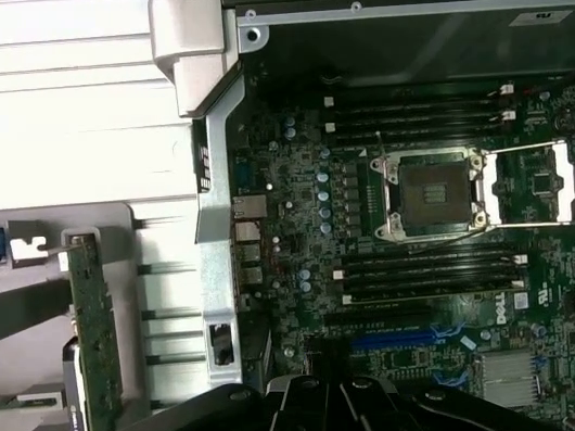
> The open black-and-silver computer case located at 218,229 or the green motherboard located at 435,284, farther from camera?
I think the green motherboard.
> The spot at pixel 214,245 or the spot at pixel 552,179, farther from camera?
I think the spot at pixel 552,179.
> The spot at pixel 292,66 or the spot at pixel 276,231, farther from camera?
I think the spot at pixel 276,231.
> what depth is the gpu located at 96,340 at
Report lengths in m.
Close to 0.313 m.
